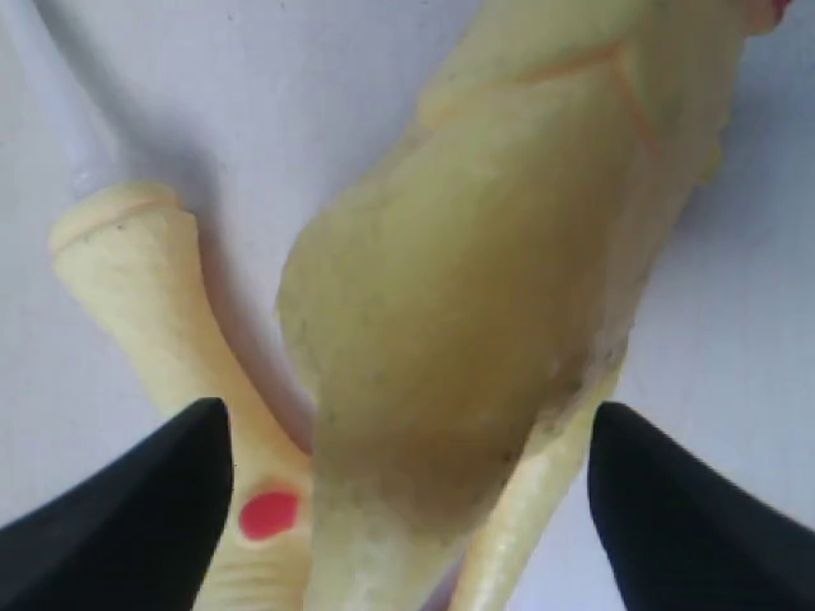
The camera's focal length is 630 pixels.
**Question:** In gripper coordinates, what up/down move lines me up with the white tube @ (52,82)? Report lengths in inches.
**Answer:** up: 2.3

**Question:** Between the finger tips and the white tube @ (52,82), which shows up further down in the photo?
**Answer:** the finger tips

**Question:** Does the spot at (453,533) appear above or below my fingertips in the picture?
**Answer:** below

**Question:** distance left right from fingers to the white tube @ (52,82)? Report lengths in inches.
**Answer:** left: 4.7

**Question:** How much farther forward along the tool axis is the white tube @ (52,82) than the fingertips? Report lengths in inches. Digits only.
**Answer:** 4.7

